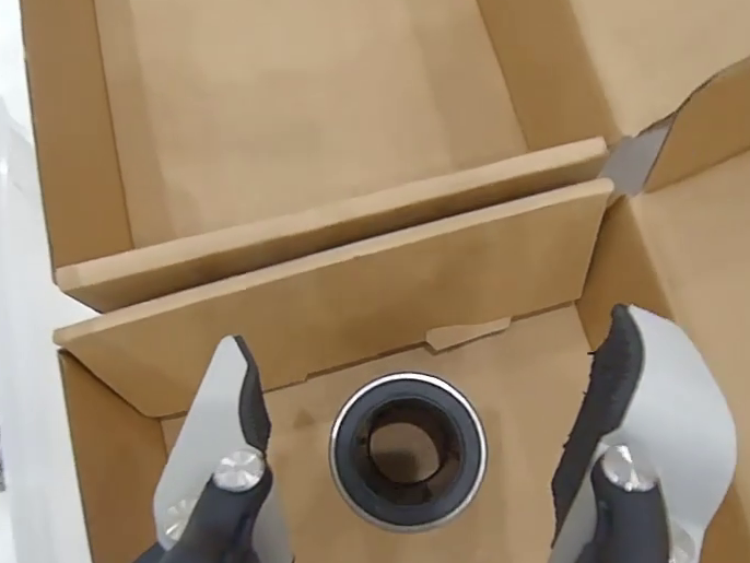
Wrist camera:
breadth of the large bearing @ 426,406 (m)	0.050
